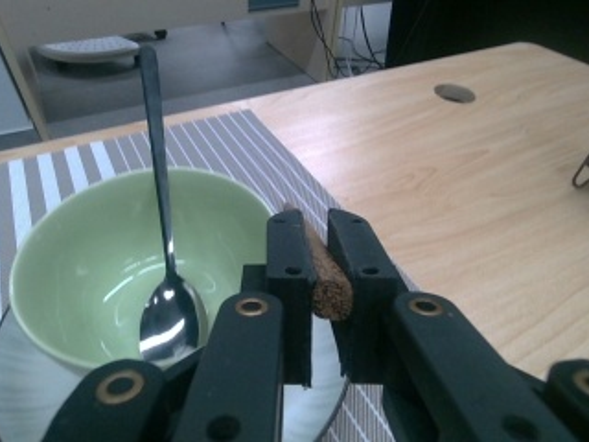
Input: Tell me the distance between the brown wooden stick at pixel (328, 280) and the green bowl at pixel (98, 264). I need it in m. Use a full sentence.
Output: Going straight from the brown wooden stick at pixel (328, 280) to the green bowl at pixel (98, 264) covers 0.171 metres.
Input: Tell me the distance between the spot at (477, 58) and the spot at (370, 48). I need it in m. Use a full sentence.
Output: Going straight from the spot at (477, 58) to the spot at (370, 48) covers 1.545 metres.
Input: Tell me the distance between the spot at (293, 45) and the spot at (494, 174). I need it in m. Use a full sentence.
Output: Going straight from the spot at (293, 45) to the spot at (494, 174) covers 1.780 metres.
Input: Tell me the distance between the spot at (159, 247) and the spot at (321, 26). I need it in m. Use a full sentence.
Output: Going straight from the spot at (159, 247) to the spot at (321, 26) covers 1.668 metres.
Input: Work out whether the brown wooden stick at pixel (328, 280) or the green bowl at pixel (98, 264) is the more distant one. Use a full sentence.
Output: Between the brown wooden stick at pixel (328, 280) and the green bowl at pixel (98, 264), the greater distance from the camera belongs to the green bowl.
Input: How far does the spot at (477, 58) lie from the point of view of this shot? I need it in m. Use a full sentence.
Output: The camera is separated from the spot at (477, 58) by 0.579 metres.
